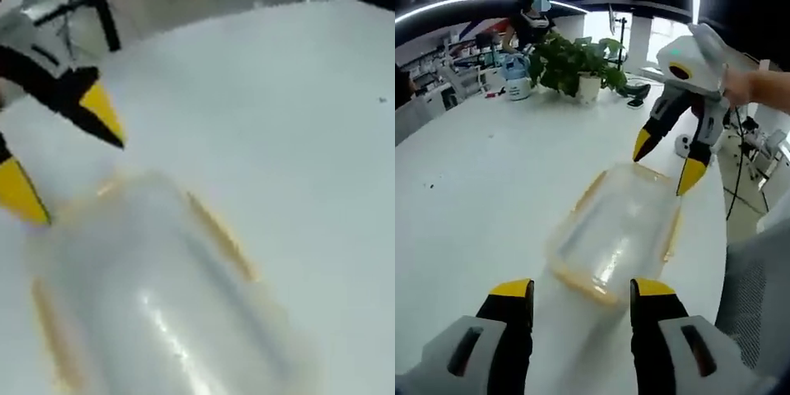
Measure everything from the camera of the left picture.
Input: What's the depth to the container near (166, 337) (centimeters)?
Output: ~21 cm
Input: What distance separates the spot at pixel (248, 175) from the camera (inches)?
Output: ~12 in
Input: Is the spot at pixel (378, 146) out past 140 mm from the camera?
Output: Yep
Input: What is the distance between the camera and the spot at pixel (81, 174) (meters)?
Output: ~0.36 m
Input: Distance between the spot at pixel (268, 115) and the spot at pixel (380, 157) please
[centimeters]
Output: ~14 cm
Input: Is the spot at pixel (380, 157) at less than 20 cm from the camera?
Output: Nope
